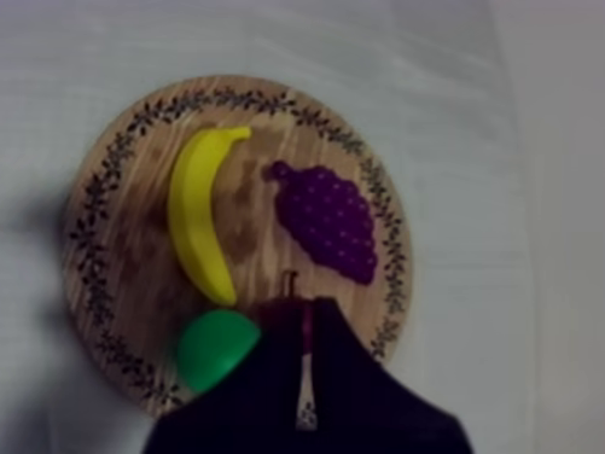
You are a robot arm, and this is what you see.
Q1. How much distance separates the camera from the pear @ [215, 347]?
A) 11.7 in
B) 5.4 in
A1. A)

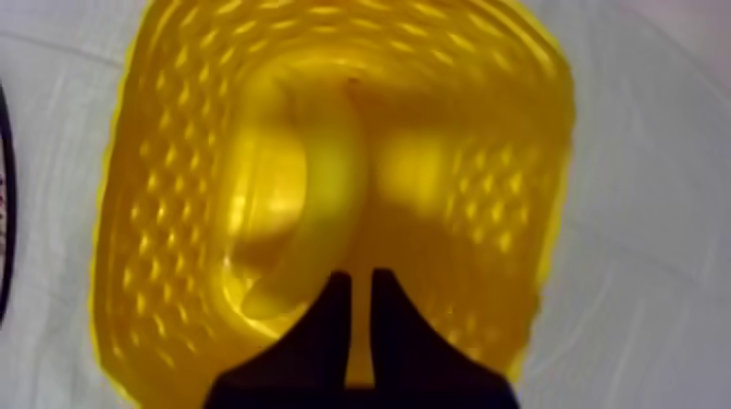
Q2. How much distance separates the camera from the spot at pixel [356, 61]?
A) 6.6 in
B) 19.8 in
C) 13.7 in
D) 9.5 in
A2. D)

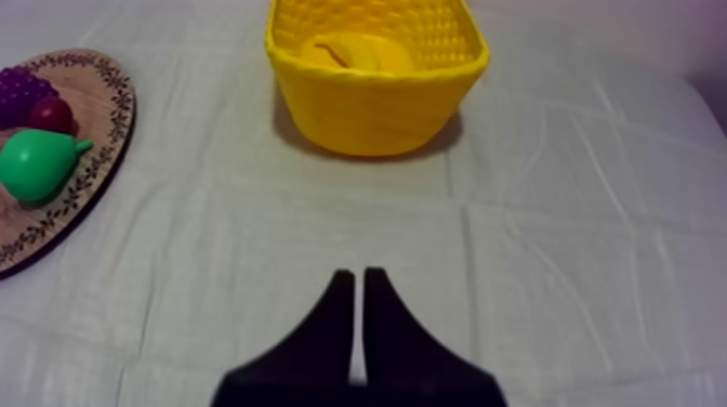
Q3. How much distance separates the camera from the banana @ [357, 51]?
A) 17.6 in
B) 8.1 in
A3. A)

